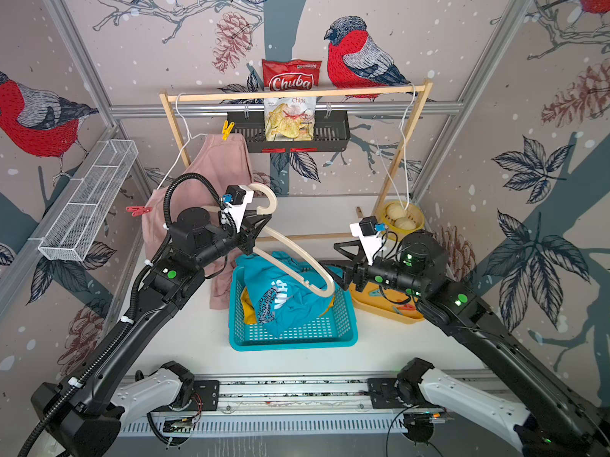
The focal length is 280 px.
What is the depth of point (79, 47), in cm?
78.3
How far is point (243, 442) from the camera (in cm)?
68.7
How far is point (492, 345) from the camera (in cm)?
43.3
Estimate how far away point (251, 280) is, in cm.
85.4
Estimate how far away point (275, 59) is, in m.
0.862
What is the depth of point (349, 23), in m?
0.793
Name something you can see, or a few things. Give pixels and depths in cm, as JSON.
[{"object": "yellow clothespin", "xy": [227, 128], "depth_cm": 78.3}, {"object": "white hanger of pink shirt", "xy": [191, 136], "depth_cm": 68.3}, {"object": "white wire hanger", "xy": [414, 89], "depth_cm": 62.3}, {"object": "yellow t-shirt", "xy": [248, 304], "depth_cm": 85.4}, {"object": "red Chuba chips bag", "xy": [286, 119], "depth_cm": 87.1}, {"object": "wooden clothes rack", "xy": [167, 98], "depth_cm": 61.2}]
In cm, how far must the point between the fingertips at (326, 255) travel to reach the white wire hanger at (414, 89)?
42.2
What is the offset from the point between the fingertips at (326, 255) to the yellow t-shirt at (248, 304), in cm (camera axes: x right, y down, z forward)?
-19.6, 17.8, 21.5
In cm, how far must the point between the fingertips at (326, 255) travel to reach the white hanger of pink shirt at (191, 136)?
43.7
